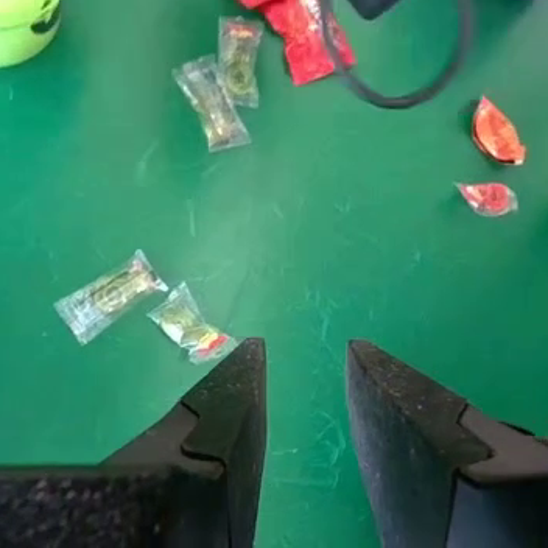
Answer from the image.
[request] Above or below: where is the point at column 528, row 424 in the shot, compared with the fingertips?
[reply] Below.
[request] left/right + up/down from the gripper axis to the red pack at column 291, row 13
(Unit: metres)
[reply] 0.014m right / 0.121m up.
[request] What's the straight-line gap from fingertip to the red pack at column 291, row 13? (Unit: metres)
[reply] 0.422m.
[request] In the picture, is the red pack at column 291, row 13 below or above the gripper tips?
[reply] Above.
